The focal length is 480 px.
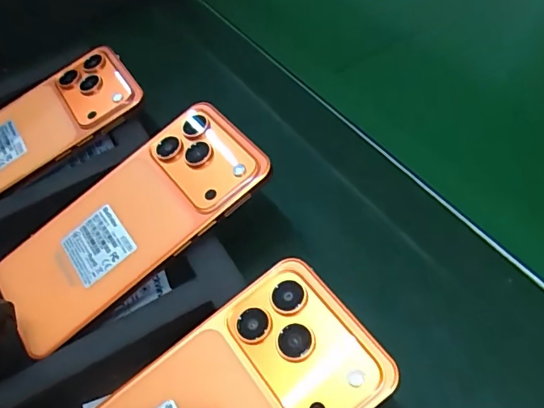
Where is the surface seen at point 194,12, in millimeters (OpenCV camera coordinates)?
(-73, -178, 452)

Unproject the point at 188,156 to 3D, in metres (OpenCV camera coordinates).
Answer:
(-0.049, -0.027, 0.278)

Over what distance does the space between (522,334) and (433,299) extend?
4.4 cm

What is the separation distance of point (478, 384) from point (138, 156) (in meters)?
0.222

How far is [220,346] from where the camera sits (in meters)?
0.216

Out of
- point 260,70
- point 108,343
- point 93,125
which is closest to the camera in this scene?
point 108,343

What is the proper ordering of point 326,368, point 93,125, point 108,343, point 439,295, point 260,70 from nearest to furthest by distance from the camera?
point 326,368 → point 108,343 → point 439,295 → point 93,125 → point 260,70

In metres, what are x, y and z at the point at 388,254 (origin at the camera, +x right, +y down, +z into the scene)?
(0.067, 0.029, 0.279)

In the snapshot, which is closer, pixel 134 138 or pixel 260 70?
pixel 134 138

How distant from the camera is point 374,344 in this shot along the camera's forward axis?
0.199m

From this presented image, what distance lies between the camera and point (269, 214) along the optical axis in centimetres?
31.8

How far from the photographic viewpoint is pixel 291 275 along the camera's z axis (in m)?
0.222

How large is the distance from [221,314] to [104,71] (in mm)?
211

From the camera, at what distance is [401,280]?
27.0 cm

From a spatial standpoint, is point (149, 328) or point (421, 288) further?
point (421, 288)

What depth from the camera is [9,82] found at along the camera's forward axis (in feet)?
1.211

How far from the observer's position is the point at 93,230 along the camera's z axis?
0.887 feet

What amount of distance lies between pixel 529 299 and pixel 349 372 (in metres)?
0.125

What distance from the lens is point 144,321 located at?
234 mm

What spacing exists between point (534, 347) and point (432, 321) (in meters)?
0.049

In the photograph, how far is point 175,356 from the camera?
21.7 cm

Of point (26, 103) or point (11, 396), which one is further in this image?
point (26, 103)

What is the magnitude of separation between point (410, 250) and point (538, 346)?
0.258ft
